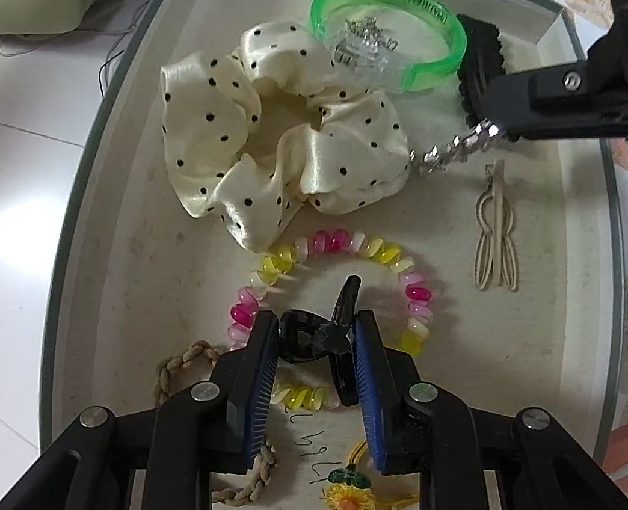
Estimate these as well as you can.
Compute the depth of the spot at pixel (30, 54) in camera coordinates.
0.785m
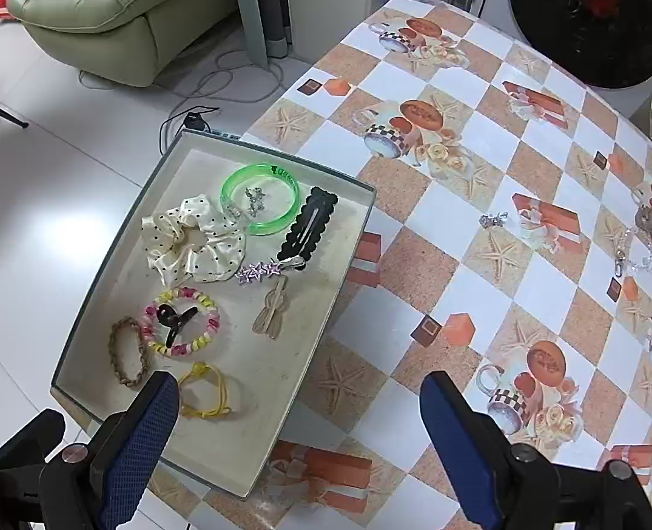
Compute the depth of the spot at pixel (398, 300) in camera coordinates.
0.336m
